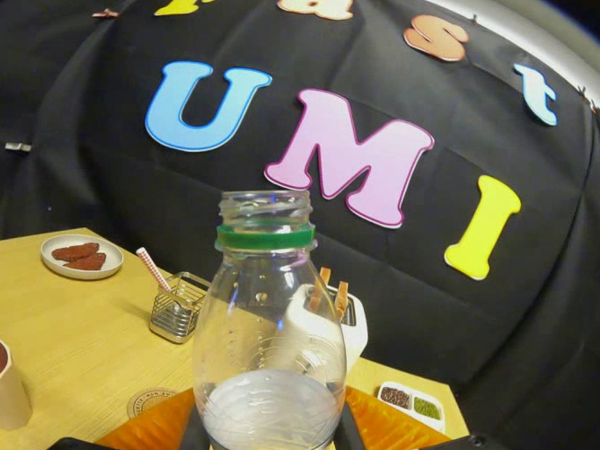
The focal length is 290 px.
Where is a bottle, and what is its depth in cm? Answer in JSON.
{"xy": [268, 337], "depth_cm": 8.7}
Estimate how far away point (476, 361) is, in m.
0.682
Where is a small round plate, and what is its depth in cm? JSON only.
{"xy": [68, 240], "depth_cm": 63.4}
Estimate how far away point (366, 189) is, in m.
0.631
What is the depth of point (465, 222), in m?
0.609
